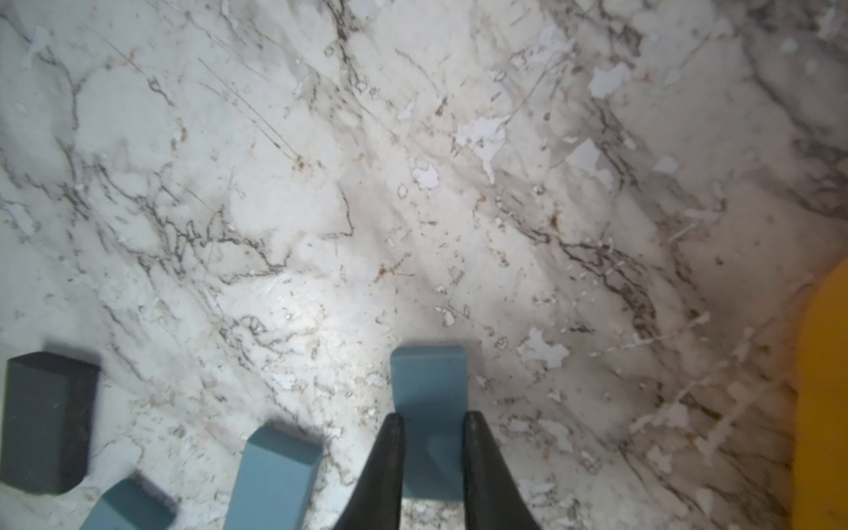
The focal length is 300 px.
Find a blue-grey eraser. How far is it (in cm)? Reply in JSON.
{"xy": [275, 479], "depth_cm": 10.0}
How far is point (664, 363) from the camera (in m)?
0.10
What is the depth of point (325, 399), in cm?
10.7
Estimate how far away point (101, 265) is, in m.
0.11
